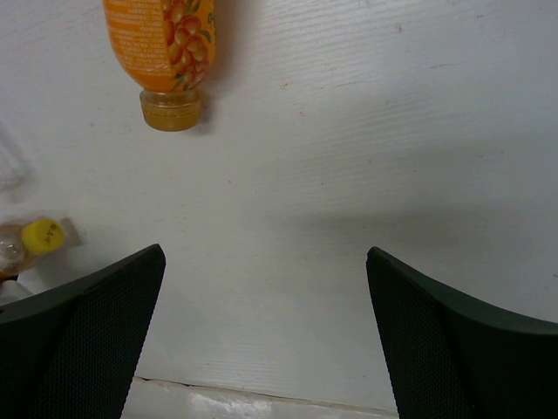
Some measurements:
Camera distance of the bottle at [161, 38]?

18.6 centimetres

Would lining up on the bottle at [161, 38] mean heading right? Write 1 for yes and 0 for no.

0

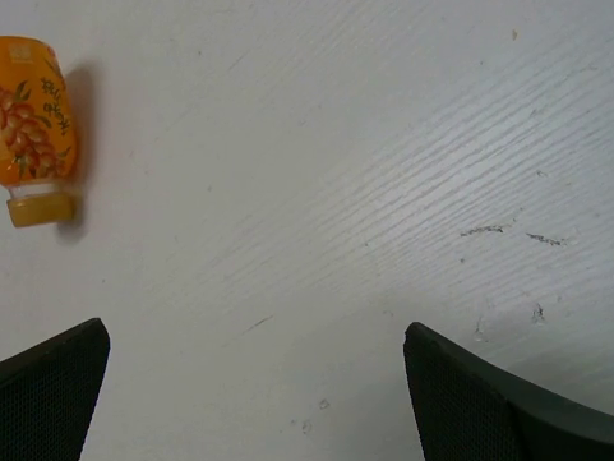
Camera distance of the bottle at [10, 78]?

30.6 centimetres

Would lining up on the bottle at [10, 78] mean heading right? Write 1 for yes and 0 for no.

0

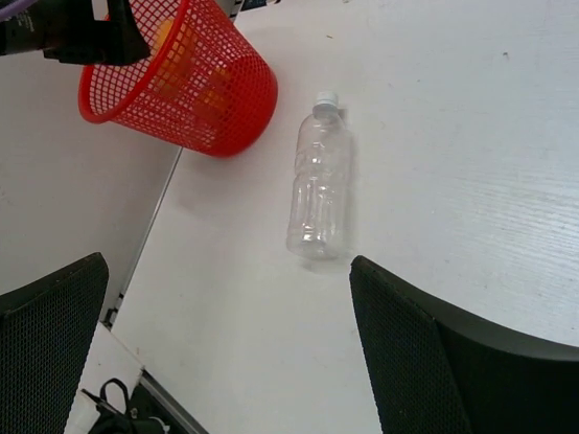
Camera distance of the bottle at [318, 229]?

49.9 centimetres

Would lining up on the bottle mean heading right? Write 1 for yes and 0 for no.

1

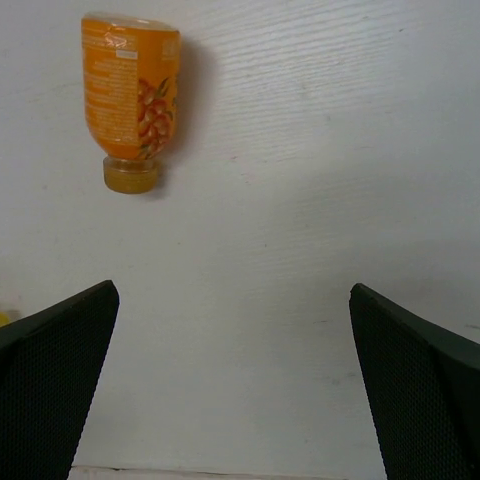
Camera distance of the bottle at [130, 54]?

23.7 centimetres

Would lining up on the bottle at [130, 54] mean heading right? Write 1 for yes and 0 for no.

0

